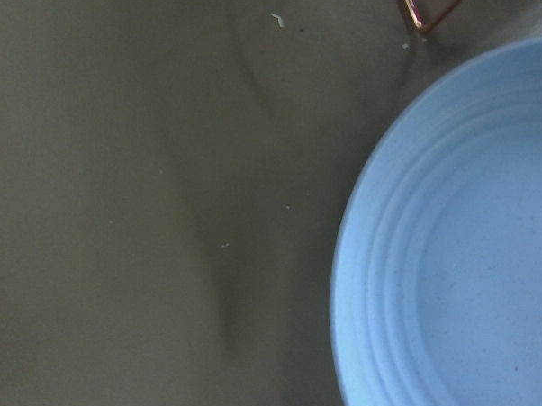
Depth estimate for the surface at [316, 276], please. Round it. Reply in plain English.
18 cm.
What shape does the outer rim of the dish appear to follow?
The rim of the dish follows a circular curve.
the depth at the surface at [194, 80]? Round it. Reply in plain English.
It's 19 cm away.
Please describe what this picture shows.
The picture shows part of a light blue, round dish with concentric ridges resting on a dull, dark surface with a few small specks, with part of a thin, shiny copper-coloured object at the top edge.
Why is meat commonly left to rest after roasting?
Meat is rested after roasting so that it retains more of its juices when it is carved.
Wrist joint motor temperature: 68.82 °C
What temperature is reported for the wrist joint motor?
The wrist joint motor temperature is reported as 68.82 °C.
how far between the surface at [122, 348] and the plate near [455, 258]
Round it. Reply in plain English.
roughly 15 cm
Work out how far the plate near [455, 258] is from the camera's viewpoint. Round it. Reply in plain English.
Depth: 19 cm.
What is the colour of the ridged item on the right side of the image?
The ridged item is light blue.
